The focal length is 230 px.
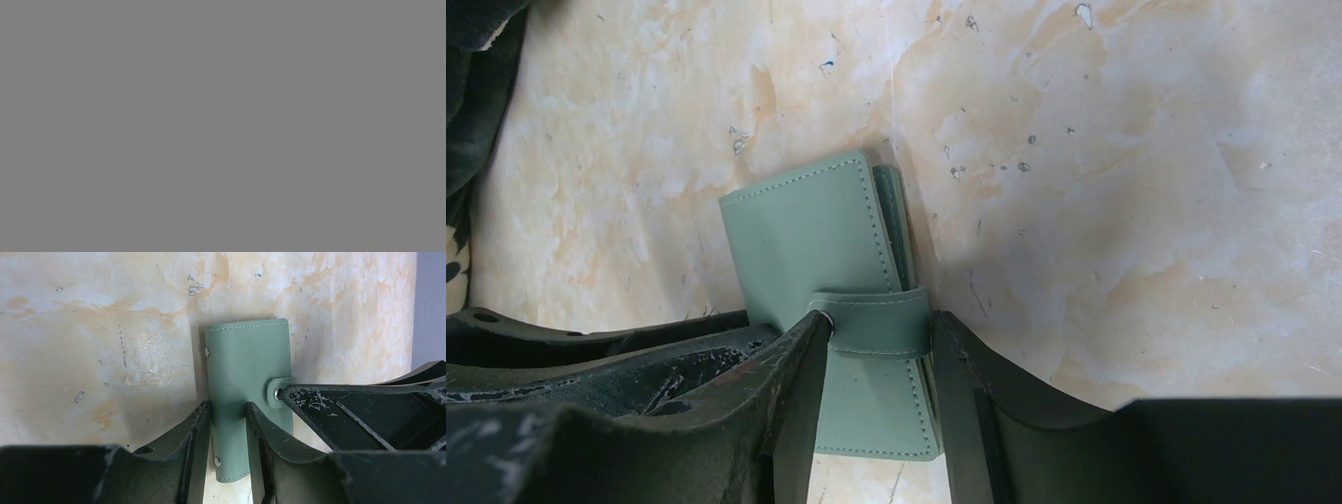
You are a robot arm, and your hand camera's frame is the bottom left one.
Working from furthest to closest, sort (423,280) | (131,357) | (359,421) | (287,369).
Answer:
(423,280)
(287,369)
(359,421)
(131,357)

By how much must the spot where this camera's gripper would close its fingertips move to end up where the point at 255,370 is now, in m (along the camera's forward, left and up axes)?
(0.005, -0.020, 0.024)

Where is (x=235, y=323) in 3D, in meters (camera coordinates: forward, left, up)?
(0.139, -0.005, 0.033)

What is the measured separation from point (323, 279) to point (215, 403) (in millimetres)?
172

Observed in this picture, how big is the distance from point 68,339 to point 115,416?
44 mm

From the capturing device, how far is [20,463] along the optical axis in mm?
32

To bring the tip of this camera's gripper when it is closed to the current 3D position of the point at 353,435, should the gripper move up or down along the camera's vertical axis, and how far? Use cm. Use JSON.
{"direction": "down", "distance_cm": 1.8}

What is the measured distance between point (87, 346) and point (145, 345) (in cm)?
2.8

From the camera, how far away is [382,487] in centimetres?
3.0

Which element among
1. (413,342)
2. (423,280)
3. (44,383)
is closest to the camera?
(44,383)

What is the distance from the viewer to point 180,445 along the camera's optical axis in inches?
3.09

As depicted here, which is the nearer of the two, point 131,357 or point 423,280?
point 131,357

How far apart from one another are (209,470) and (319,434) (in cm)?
8.1

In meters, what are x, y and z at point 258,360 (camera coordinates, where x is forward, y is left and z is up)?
(0.155, -0.022, 0.012)

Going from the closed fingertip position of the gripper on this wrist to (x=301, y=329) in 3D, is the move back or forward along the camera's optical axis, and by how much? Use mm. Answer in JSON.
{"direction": "forward", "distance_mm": 61}

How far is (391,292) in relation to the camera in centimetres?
33.6

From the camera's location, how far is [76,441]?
4.32 inches

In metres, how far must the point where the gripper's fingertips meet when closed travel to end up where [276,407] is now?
0.04

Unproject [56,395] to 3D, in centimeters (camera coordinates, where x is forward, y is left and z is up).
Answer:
(10.3, 7.8, -0.8)

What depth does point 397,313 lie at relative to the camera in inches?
14.22

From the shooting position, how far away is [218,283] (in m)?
0.15

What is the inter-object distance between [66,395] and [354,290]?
0.30 metres

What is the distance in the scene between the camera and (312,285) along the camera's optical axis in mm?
213

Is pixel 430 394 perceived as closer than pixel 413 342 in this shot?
Yes

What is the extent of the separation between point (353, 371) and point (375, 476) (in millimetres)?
291

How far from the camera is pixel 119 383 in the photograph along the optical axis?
119mm

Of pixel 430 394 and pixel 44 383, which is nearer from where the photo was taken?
pixel 44 383
